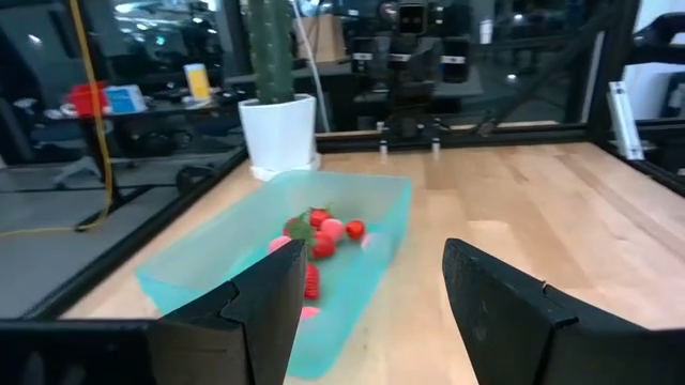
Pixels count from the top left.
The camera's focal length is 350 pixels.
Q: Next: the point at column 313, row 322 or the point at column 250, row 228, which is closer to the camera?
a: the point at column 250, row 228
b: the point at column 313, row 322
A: b: the point at column 313, row 322
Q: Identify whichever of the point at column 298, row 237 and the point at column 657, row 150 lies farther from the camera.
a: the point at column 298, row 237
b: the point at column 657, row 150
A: b: the point at column 657, row 150
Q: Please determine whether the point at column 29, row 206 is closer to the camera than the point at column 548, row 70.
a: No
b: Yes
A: a: No
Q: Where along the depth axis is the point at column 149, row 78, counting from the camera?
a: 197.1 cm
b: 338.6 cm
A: b: 338.6 cm
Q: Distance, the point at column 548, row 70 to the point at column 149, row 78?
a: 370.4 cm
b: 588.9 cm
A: a: 370.4 cm
